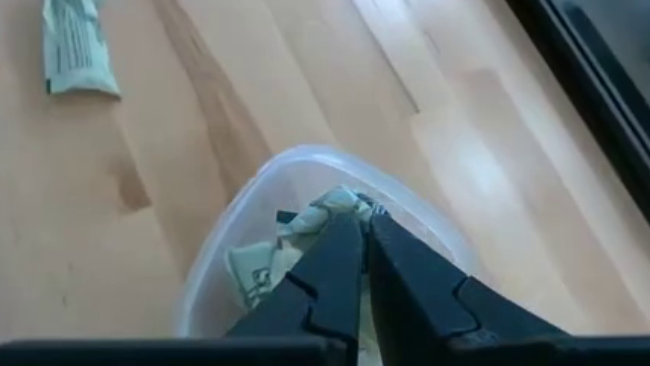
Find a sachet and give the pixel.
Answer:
(333,208)

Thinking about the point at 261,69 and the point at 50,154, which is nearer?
the point at 50,154

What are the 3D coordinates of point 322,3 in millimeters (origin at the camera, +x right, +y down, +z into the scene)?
(-1, -95, 258)

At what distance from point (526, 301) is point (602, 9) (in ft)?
7.97

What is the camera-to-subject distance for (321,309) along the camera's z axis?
0.216 ft

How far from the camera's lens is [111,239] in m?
0.17

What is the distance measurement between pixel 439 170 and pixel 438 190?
0.037 feet

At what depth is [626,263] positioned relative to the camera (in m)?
0.28

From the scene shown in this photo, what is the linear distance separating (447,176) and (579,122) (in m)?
0.13

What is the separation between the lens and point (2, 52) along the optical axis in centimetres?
17.8

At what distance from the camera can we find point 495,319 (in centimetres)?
6.4

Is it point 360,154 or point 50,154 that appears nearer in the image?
point 50,154

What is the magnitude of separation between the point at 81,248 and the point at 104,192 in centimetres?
2.1

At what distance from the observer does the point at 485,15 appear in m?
0.32

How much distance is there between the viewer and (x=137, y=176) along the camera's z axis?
0.18 metres

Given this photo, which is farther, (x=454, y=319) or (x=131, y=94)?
(x=131, y=94)

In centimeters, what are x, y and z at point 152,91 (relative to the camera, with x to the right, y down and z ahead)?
(-7.0, -3.7, 19.8)

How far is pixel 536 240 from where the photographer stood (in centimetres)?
25.8
